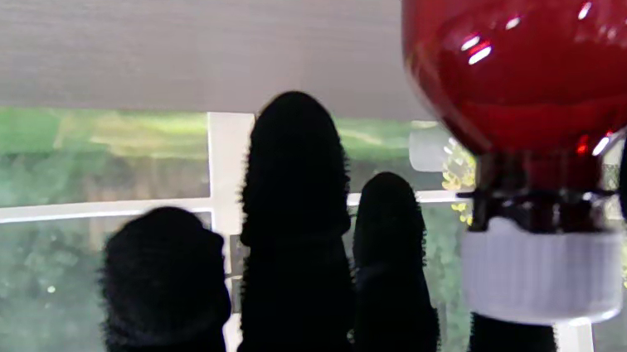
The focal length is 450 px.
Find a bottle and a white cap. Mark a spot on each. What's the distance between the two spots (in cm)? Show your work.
Bottle: at (552, 2), depth ~ 7.7 cm
White cap: at (541, 279), depth ~ 8.2 cm
Difference across the image ~ 4.8 cm
Depth difference = 8.2 - 7.7 = 0.5 cm
Straight-line distance = sqrt(difference across the image**2 + depth difference**2) = sqrt(4.8**2 + 0.5**2) = 4.8 cm
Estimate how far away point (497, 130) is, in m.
0.09
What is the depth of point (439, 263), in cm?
48.5
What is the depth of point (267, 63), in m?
0.31
